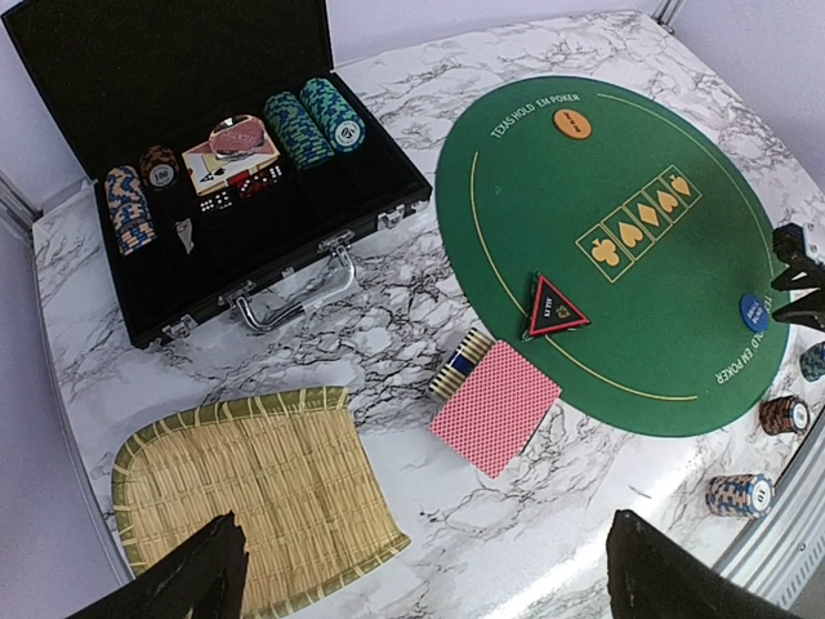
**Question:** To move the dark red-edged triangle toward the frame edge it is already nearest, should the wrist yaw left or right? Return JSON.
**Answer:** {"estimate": "left"}

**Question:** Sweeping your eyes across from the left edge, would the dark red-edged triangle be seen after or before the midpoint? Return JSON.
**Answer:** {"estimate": "after"}

